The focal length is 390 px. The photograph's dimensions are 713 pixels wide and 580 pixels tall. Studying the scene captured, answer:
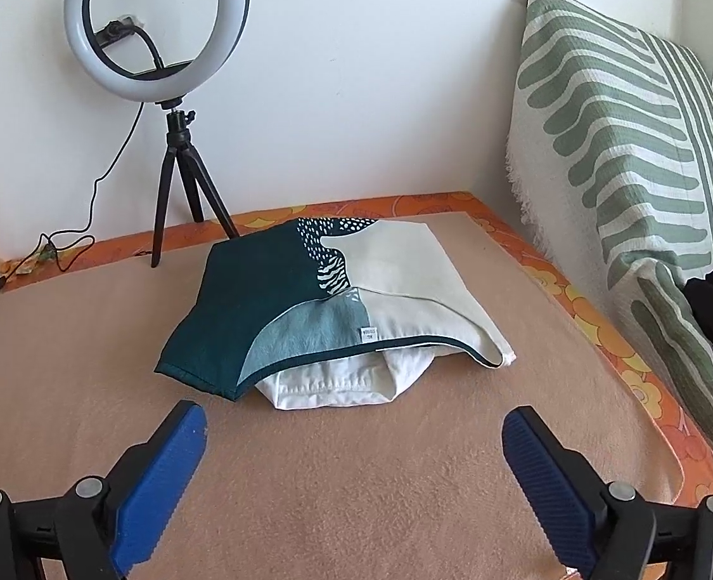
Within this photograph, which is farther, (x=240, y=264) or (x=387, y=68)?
(x=387, y=68)

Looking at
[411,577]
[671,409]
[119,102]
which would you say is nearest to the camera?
[411,577]

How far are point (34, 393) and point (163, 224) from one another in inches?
11.44

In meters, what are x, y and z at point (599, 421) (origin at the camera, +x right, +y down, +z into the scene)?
(0.245, 0.129, 0.325)

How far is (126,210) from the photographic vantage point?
601 millimetres

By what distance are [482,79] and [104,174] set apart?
0.70 meters

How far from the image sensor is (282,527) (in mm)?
262

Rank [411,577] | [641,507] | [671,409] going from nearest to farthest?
[641,507]
[411,577]
[671,409]

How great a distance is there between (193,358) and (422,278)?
24.1cm

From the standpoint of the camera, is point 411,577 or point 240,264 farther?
point 240,264

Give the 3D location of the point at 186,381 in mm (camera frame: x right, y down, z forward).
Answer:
(-147, 78, 311)

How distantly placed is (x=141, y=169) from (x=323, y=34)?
37.3cm

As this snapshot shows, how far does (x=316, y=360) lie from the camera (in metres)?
0.33

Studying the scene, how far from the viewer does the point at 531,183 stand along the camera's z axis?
605 mm

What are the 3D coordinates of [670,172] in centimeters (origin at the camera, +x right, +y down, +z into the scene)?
(60.7, -23.2, 55.6)

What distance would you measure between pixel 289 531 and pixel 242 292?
0.761 feet

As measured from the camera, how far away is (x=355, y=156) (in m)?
0.69

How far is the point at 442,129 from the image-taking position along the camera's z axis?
698mm

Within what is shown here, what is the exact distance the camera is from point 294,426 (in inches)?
13.12

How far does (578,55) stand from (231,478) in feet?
2.51

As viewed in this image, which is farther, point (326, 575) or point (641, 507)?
point (326, 575)

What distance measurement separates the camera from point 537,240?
612 millimetres

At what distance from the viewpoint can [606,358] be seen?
38.6 centimetres
